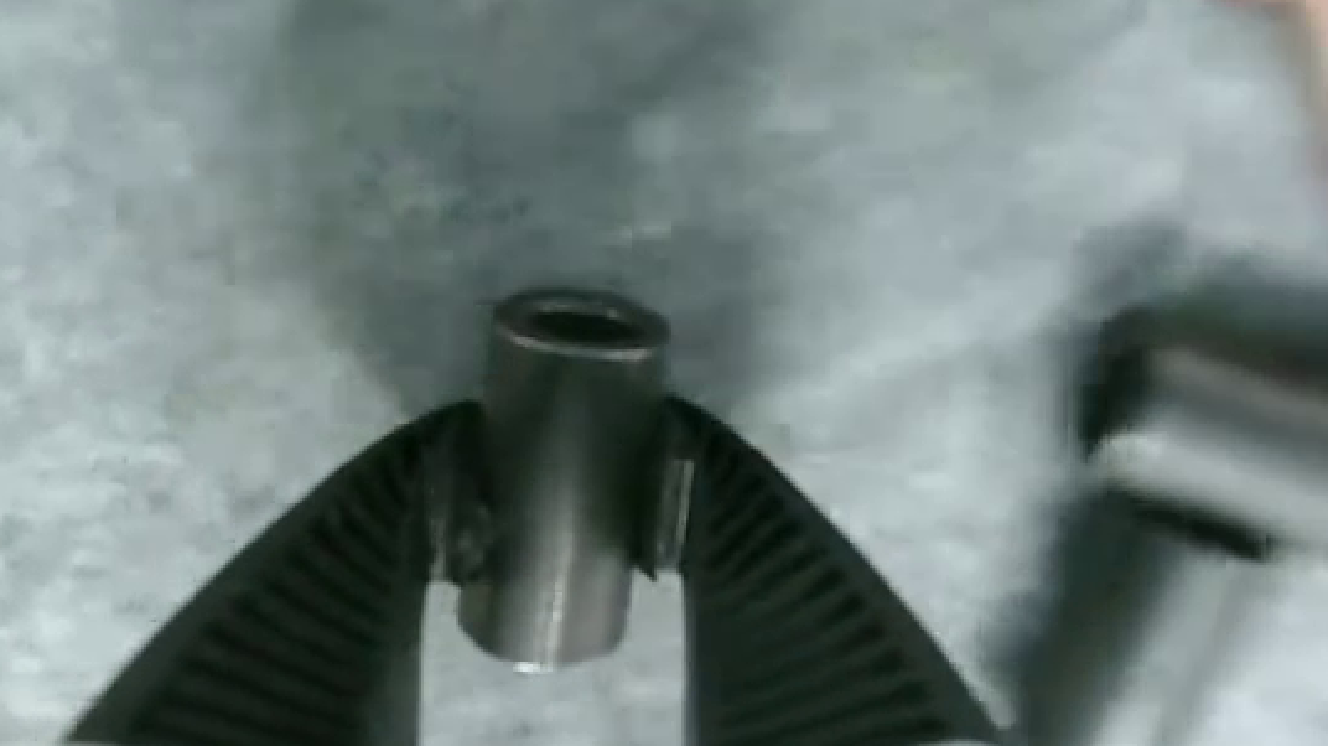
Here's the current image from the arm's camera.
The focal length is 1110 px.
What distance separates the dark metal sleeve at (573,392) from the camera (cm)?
10.7

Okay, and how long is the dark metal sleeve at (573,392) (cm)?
3.8

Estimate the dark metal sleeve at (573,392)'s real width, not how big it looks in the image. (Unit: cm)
1.6

